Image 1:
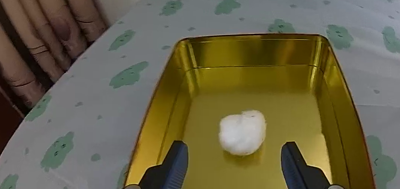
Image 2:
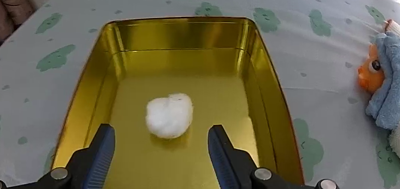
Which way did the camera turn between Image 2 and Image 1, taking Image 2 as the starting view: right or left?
left

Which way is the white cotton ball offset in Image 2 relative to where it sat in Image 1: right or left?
left

